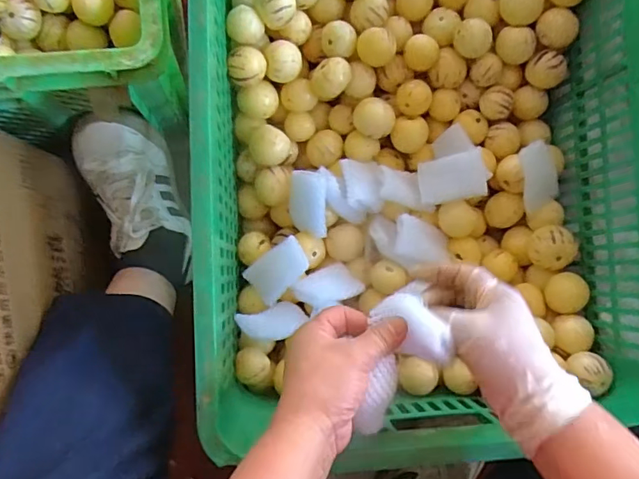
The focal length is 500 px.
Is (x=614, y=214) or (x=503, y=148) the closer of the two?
(x=614, y=214)

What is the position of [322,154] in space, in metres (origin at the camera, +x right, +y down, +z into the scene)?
(0.004, -0.099, 0.583)

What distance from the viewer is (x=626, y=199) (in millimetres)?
493

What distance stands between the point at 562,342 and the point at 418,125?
27.8cm

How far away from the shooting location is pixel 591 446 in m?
0.311

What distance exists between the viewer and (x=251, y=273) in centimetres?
55.6

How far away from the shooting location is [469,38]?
1.756 ft

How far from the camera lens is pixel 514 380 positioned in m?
0.337

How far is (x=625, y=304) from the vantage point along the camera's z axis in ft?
1.595

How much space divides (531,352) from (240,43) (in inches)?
15.82

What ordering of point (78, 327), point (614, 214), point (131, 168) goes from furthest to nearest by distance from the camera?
point (131, 168)
point (614, 214)
point (78, 327)

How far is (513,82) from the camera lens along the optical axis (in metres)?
0.573

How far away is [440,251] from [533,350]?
0.222m

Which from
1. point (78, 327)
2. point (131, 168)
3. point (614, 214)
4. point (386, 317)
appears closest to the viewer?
point (386, 317)

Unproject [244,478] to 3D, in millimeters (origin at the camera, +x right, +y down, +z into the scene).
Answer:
(-47, 150, 315)

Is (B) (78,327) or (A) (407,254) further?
(A) (407,254)

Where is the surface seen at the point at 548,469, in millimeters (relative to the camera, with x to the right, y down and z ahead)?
(151, 151, 331)

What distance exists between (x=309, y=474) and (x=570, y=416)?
170 mm

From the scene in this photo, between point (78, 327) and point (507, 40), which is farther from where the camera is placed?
point (507, 40)

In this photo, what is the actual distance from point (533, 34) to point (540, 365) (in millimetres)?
369

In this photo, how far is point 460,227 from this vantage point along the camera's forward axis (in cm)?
57.1

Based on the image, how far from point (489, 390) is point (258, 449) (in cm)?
16.6

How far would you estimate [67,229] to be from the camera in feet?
1.776
